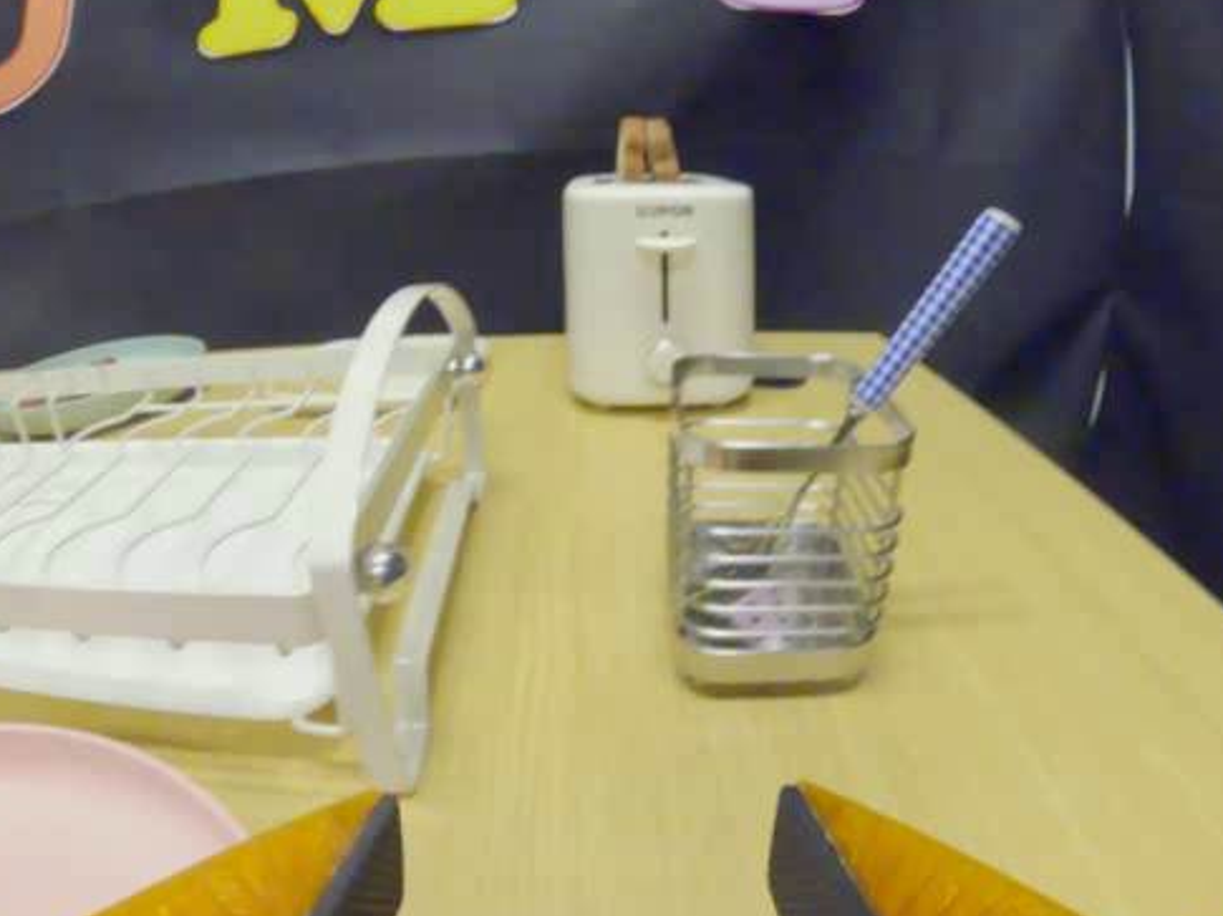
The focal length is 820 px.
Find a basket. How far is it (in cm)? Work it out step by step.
Pixel: (782, 553)
Opposite edges: (668, 520), (898, 529)
Apparent span = √((898 − 668)² + (529 − 520)²) = 230 px
Real span ≈ 7.3 cm
Distance = focal length × real span / apparent span = 820 × 7.3 / 230 = 26.0 cm
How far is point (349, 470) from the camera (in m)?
0.209
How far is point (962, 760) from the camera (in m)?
0.227
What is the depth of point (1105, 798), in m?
0.201
